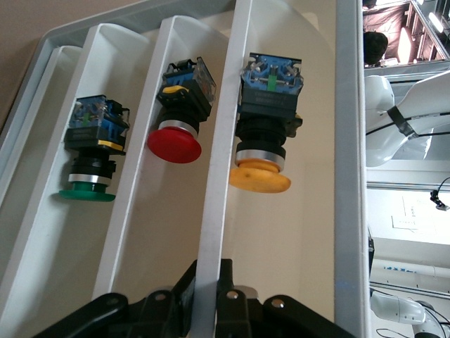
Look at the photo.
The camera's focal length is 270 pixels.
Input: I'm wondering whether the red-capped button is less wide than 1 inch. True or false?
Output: False
